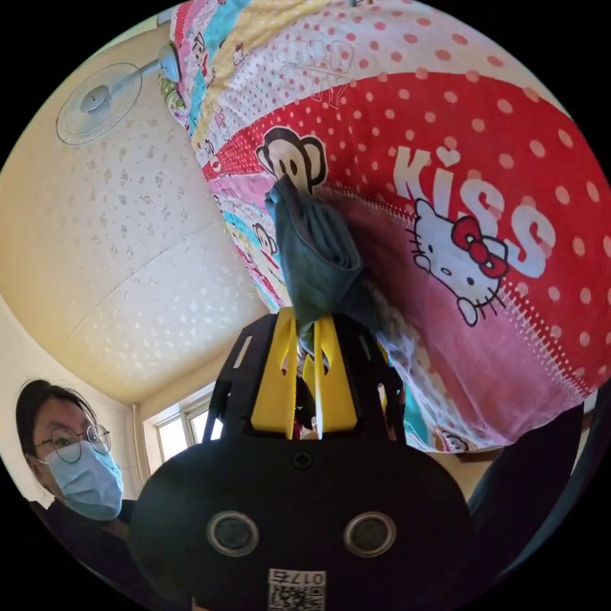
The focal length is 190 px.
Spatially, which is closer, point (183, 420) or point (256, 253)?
point (256, 253)

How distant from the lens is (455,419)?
0.370ft

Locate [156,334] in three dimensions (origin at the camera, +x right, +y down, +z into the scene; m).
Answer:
(-1.276, 0.229, 1.283)

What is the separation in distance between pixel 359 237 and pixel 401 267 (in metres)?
0.05

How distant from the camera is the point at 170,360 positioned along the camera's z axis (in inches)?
58.96

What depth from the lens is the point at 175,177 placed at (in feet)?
2.58

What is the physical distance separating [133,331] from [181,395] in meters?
0.85

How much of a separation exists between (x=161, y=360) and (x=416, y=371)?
202.9 centimetres

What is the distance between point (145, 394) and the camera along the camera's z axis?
5.005 ft

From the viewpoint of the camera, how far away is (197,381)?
1.64 metres

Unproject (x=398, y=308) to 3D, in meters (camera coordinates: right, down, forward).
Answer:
(0.087, 0.002, 0.161)

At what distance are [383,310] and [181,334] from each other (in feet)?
5.71

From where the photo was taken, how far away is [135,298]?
1.04 metres

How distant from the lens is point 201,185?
90.3cm

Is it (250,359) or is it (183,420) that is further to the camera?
(183,420)

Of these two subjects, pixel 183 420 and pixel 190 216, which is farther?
pixel 183 420

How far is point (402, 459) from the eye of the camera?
0.04 meters

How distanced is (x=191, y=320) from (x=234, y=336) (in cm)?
47.0

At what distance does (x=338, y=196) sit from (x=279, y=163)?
0.12 meters

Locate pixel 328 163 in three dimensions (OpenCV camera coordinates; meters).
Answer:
(0.021, -0.130, 0.144)

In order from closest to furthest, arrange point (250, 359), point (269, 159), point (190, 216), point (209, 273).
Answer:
point (250, 359) → point (269, 159) → point (190, 216) → point (209, 273)

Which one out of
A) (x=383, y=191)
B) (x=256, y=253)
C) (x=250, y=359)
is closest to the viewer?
(x=250, y=359)

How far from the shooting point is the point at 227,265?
4.361 ft
